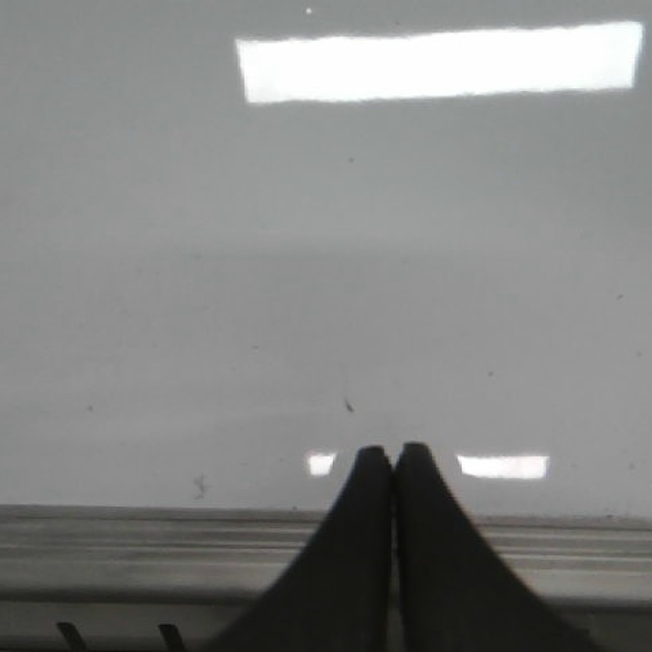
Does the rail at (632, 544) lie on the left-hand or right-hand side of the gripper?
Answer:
That's right.
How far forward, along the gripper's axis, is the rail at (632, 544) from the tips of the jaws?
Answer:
The rail at (632, 544): 1.3 in.
